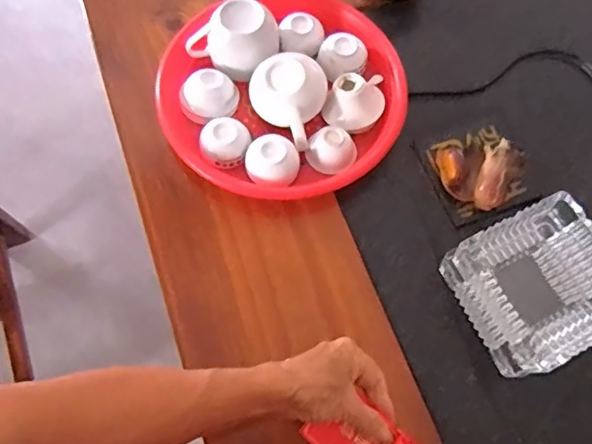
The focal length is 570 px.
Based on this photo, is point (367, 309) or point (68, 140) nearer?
point (367, 309)

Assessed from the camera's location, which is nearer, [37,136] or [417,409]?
[417,409]

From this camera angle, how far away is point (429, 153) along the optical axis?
0.594m

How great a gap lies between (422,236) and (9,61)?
137.5 cm

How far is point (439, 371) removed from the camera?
1.715ft

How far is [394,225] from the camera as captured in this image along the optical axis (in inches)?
22.32

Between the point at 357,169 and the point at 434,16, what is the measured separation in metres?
0.246

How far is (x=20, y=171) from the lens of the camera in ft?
4.743

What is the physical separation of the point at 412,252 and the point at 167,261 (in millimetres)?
238

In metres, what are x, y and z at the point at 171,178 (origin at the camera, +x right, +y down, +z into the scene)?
(-0.129, -0.046, 0.586)

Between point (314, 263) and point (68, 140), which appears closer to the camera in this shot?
point (314, 263)

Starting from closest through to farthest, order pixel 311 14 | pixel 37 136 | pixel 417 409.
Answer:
pixel 417 409 < pixel 311 14 < pixel 37 136

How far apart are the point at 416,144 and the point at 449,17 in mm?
184

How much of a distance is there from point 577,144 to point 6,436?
588 mm

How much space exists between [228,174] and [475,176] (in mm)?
248

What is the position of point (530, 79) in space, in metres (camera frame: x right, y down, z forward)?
(0.264, -0.161, 0.635)

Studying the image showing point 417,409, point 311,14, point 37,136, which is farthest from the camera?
point 37,136

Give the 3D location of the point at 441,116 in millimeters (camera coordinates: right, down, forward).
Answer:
(159, -116, 618)

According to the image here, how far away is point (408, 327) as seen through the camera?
21.01 inches

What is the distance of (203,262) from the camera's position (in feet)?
1.803

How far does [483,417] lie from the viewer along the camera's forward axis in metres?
0.510

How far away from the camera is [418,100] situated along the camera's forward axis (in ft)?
2.053

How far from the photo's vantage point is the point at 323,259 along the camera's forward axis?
21.75 inches
